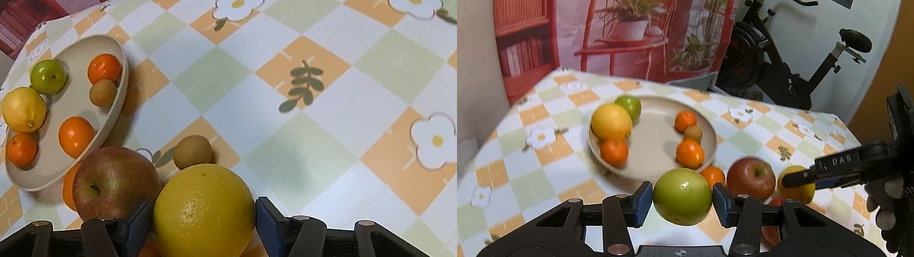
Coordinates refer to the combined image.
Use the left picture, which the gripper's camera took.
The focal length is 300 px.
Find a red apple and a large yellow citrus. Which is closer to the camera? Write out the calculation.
Red apple: at (115, 181), depth ≈ 17.8 cm
Large yellow citrus: at (203, 220), depth ≈ 12.4 cm
Depths: 12.4 < 17.8
Closer: large yellow citrus
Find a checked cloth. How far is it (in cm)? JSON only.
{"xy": [337, 79], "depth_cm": 20.5}
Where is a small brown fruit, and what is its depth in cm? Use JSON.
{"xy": [192, 151], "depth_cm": 20.5}
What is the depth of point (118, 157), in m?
0.186
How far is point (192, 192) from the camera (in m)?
0.130
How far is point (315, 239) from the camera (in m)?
0.081
